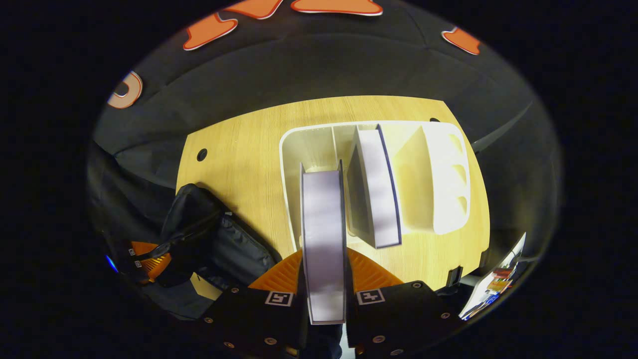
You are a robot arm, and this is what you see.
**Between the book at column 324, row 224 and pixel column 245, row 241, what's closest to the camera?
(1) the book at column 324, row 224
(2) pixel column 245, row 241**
1

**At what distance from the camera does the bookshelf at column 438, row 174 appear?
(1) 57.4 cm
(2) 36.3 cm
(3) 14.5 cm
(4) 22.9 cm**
4

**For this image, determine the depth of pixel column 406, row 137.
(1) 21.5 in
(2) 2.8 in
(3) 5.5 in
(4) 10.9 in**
4

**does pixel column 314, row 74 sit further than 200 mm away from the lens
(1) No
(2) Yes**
2

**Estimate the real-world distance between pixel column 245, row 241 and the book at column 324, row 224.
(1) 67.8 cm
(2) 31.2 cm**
2

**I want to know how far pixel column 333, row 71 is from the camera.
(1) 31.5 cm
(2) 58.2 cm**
1

